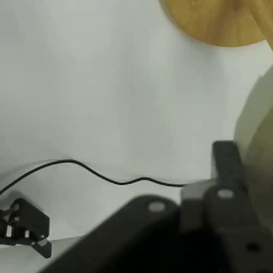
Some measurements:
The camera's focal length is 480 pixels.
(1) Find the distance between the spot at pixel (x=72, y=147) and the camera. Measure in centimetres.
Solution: 59.8 cm
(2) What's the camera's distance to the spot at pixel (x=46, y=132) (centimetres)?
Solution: 57.6 cm
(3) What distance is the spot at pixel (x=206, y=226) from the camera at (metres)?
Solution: 0.119 m
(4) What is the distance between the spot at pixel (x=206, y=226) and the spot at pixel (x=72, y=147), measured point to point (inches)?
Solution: 19.2 in
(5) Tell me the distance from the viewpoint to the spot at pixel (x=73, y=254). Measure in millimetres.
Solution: 105 mm
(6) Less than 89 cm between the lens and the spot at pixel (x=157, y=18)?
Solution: Yes
